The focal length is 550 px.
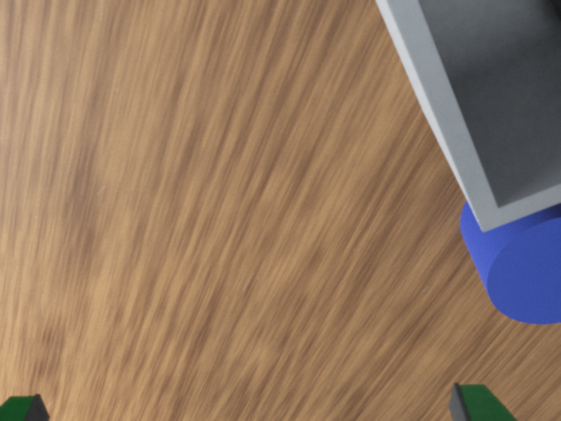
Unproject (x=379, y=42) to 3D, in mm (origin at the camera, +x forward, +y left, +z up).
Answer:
(195, -35, 59)

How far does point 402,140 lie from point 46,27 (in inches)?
5.37

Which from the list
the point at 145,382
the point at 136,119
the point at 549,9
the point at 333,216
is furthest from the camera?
the point at 145,382

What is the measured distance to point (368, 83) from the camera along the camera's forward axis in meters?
0.203

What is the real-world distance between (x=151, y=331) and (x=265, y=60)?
0.498 ft

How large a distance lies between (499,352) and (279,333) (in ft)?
0.374

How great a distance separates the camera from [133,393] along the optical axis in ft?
1.002

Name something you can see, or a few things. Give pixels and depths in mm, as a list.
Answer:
- cylinder [520, 263]: 201 mm

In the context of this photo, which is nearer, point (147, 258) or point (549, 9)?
point (549, 9)

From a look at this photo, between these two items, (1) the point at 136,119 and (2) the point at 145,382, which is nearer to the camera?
(1) the point at 136,119

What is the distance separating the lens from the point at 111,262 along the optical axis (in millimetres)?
252

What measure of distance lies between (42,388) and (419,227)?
0.221 metres

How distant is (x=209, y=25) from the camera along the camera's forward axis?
19.2 centimetres

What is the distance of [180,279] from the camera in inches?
10.15

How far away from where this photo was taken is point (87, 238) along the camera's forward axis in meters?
0.245

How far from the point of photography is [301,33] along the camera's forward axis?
0.193 m

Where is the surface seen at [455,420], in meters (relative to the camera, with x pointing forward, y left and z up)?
(0.122, -0.039, -0.046)

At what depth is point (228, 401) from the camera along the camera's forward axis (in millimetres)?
309
